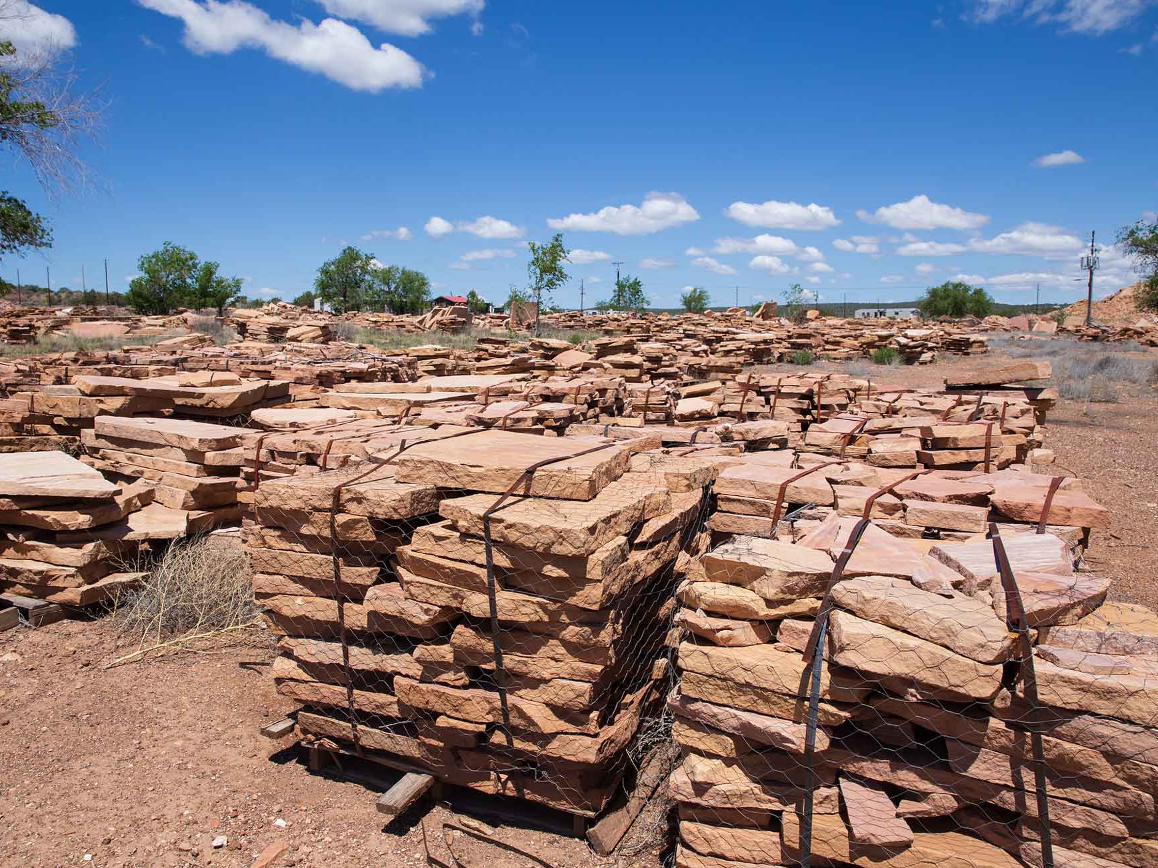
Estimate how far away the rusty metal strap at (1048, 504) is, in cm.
400.4
